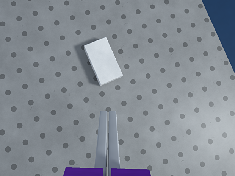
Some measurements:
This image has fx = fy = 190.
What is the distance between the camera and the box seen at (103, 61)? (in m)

0.340

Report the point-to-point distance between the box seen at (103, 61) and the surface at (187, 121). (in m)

0.202

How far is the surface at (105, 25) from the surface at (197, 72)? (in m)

0.210

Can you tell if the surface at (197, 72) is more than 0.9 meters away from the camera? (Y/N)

N.

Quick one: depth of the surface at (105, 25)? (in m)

0.372

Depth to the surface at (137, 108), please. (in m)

0.363

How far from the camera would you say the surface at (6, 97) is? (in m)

0.331

